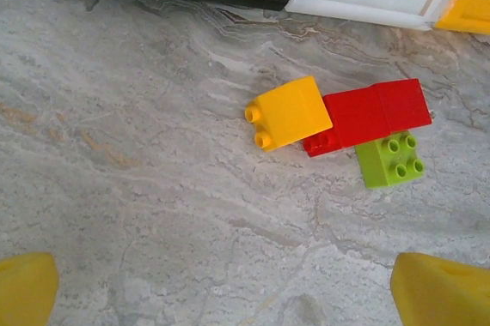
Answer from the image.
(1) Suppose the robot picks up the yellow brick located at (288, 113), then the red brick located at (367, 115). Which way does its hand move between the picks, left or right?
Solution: right
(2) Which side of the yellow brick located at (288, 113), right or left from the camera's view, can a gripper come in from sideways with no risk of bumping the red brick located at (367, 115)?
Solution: left
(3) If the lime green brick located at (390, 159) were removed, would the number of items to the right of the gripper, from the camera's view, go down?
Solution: yes
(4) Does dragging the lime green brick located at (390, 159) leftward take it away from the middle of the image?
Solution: no
